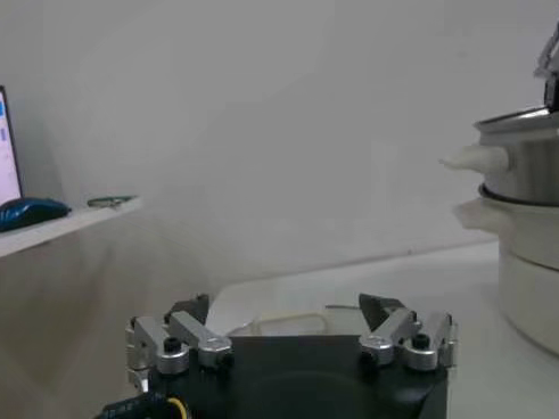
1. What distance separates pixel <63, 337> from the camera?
84.7cm.
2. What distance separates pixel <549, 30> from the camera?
60.9cm.
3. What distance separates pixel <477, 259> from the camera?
61.7cm.
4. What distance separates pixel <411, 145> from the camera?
67.0cm.
